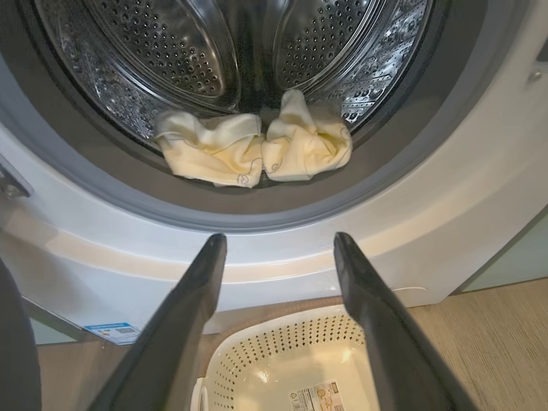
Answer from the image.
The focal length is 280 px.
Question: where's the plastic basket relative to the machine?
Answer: The basket is on the floor in front of the machine, below its opening.

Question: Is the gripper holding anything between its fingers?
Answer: No, there's nothing held between the fingers.

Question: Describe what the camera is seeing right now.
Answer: A gripper's two dark fingers point at an open front-load washing machine with two pale yellow cloth bundles at its opening, and a cream plastic basket sits below.

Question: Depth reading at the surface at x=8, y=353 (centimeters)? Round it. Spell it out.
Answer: nineteen centimetres

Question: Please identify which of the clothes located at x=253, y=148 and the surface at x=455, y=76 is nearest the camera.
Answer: the surface at x=455, y=76

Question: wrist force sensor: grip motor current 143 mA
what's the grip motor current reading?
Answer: The grip motor current is 143 mA.

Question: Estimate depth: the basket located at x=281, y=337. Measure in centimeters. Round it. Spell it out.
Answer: forty-five centimetres

